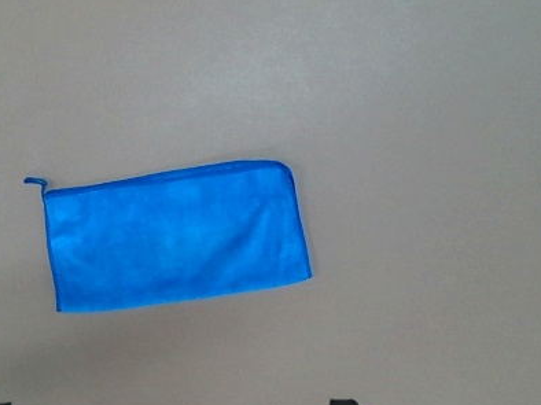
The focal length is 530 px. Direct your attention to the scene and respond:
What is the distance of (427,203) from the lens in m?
0.637

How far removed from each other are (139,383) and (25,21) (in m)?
0.438

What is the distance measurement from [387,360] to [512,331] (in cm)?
15.2

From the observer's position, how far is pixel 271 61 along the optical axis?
0.603m

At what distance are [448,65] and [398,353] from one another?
13.30 inches

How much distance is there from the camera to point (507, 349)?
0.663m

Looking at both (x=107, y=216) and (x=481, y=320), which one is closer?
(x=107, y=216)

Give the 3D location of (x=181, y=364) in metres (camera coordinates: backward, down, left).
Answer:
(-0.620, 0.193, 0.106)

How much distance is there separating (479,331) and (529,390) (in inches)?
3.87

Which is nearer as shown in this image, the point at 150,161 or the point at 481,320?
the point at 150,161

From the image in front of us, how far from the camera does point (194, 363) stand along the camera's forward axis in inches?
24.48

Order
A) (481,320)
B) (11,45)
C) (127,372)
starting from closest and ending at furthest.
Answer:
(11,45)
(127,372)
(481,320)

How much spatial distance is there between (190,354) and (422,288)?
11.19 inches

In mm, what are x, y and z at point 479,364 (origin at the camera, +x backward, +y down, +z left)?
(-661, 195, -249)

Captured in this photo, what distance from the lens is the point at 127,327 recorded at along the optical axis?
1.998 ft

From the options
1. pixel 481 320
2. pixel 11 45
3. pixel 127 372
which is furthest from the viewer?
pixel 481 320

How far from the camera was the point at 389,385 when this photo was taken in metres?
0.651

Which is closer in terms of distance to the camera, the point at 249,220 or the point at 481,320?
the point at 249,220

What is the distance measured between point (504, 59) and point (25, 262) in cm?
59.3

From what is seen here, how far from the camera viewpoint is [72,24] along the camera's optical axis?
0.574 meters

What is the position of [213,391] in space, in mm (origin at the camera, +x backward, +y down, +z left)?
(-627, 228, 69)

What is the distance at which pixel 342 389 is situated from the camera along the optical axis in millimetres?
645

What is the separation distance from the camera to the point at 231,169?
0.605 metres
